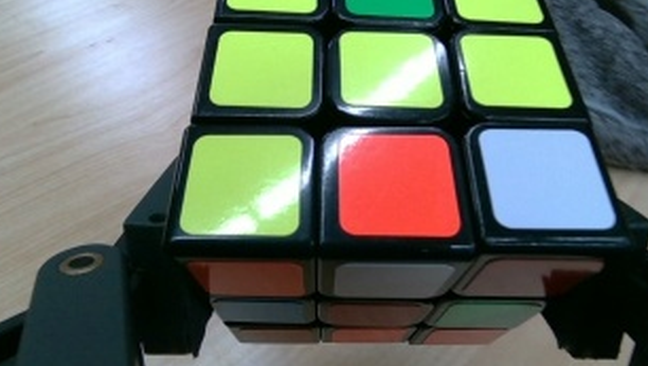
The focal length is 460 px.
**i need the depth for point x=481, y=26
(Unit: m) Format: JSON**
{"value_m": 0.086}

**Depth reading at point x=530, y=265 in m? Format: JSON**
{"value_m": 0.068}

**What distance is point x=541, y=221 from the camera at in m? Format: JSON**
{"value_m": 0.066}

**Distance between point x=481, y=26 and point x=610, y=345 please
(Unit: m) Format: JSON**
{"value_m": 0.061}

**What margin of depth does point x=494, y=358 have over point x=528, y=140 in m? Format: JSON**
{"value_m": 0.093}

